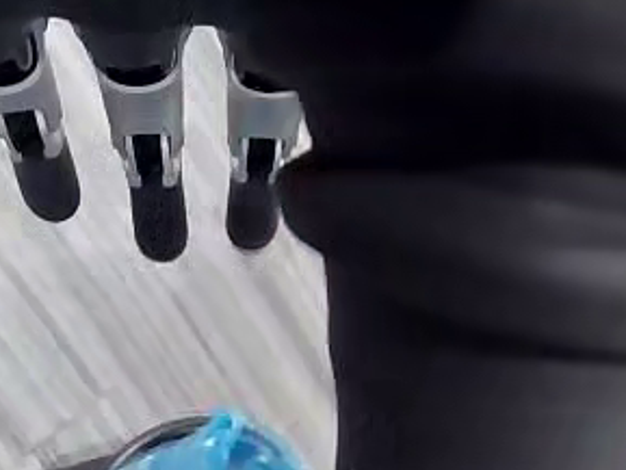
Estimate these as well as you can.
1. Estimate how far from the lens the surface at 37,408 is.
0.595m
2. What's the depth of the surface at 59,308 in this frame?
0.638m
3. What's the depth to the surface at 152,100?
0.139m
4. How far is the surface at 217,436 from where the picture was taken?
0.459m
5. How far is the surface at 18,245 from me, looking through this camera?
0.632m
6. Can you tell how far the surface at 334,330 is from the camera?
0.063m
